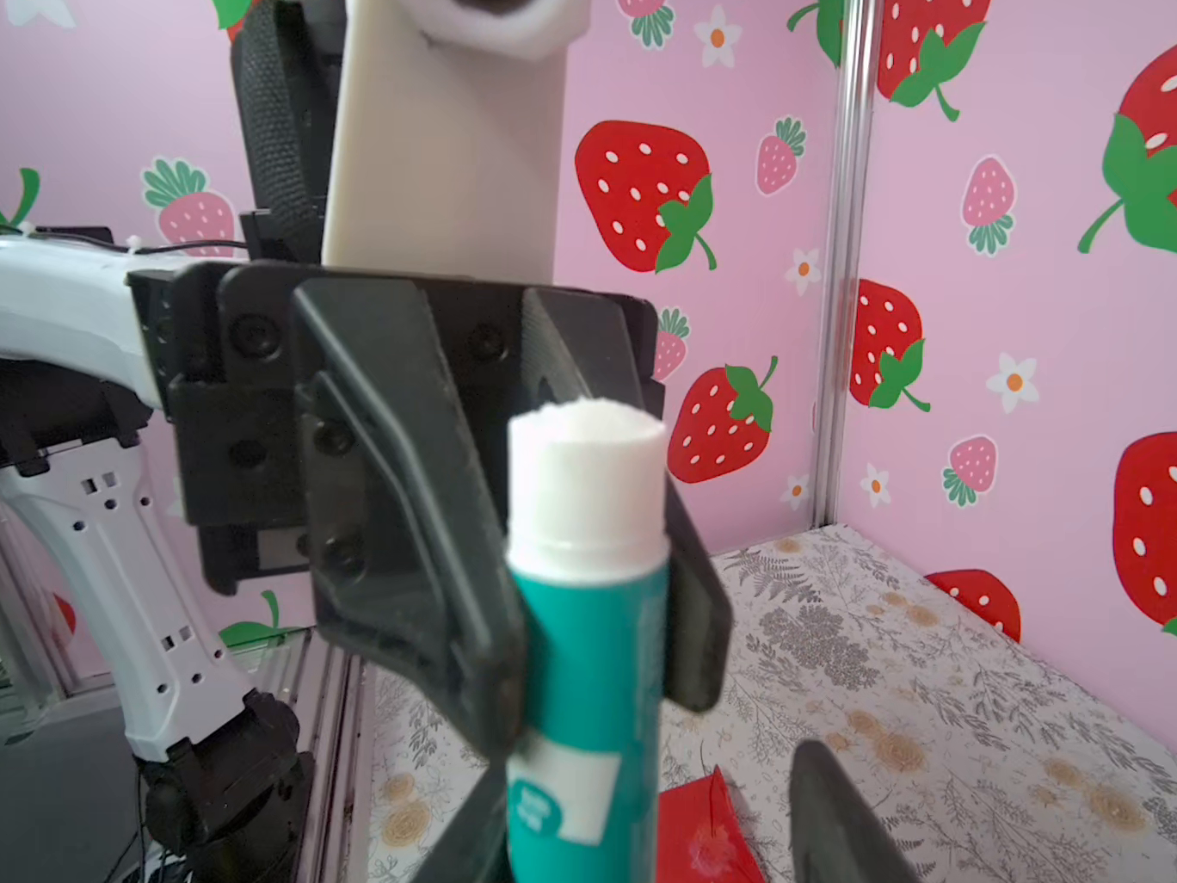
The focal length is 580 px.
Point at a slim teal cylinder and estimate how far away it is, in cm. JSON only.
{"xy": [585, 759], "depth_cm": 7.0}
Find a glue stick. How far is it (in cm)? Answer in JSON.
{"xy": [562, 817], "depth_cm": 7.1}
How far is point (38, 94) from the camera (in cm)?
51.5
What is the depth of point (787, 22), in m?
0.74
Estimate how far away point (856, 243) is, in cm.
85.3
